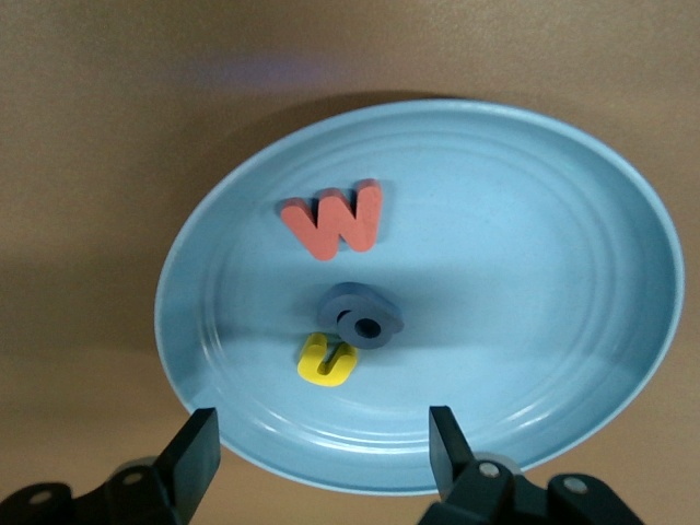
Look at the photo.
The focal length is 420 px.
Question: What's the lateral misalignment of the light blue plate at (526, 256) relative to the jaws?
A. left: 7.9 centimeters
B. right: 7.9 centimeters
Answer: B

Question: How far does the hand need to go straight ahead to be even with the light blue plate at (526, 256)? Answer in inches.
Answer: 0.3 inches

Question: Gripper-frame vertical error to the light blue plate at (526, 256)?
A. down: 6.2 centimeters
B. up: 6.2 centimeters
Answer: B

